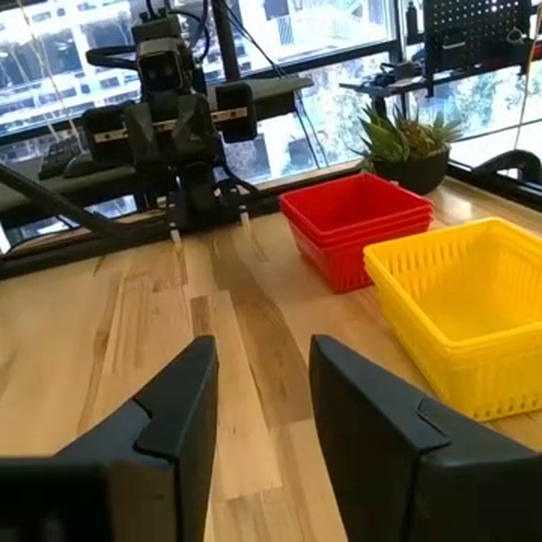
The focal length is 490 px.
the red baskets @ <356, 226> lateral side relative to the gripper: Right
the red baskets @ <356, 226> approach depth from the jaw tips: 13.5 inches
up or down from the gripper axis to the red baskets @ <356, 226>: Down
